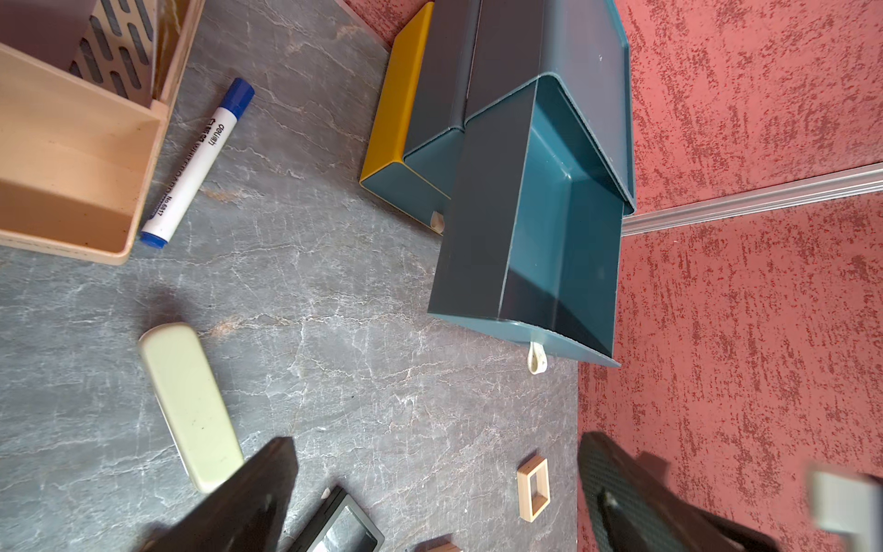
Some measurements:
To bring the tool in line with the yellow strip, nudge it left.
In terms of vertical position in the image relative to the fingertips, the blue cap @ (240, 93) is further up.
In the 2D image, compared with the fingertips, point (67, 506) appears lower.
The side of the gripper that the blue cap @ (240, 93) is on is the left.
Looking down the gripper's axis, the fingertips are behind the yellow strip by 13.6 inches.
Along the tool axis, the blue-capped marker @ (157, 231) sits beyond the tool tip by 5.4 inches.
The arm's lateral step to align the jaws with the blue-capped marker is 7.5 inches left.
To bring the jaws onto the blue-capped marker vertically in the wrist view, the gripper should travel 0.7 inches up.
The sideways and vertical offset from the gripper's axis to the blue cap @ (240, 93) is 6.4 inches left and 3.8 inches up.
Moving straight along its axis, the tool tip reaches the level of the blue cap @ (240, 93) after 9.0 inches.
